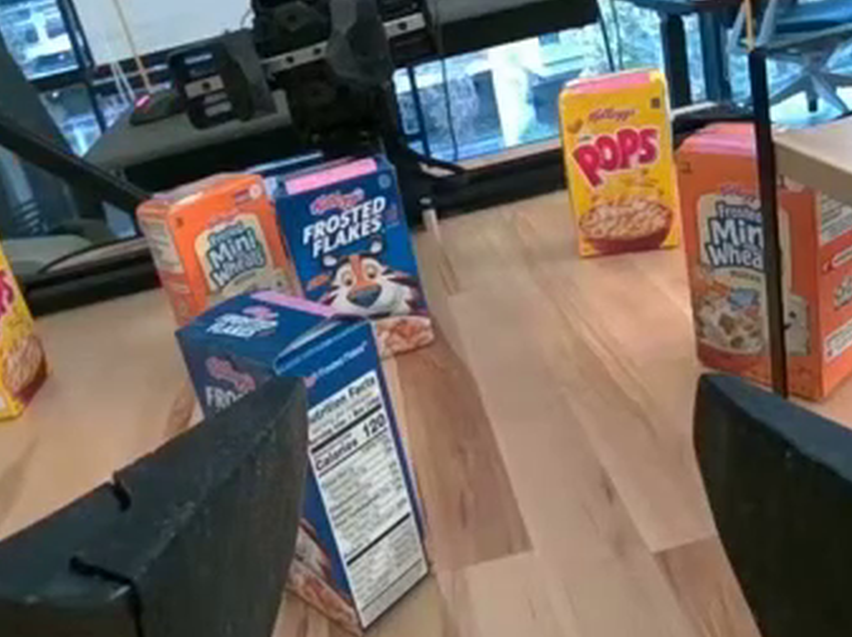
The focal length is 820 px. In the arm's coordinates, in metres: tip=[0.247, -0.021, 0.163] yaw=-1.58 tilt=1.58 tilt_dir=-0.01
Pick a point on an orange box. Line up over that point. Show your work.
Orange box: at (825, 307)
Going straight down, the gripper lands: below the image
Gap right in the image ≈ 0.147 m
Gap up in the image ≈ 0.250 m
Image right, in the arm's axes = (cos(yaw), sin(yaw)) = (cos(-1.58), sin(-1.58)) = (-0.009, -1.000)
Image up, in the arm's axes = (-sin(yaw), cos(yaw)) = (1.000, -0.009)
Move = gap right · image right + gap up · image up = 0.147 · (-0.009, -1.000) + 0.250 · (1.000, -0.009) = (0.249, -0.149) m
New position = tip + move = (0.247, -0.021) + (0.249, -0.149) = (0.496, -0.170) m
Distance to move = √(0.249² + (-0.149)²) = 0.290 m
Lined up already (within 0.02 m)? 0.290 ≥ 0.02, so no
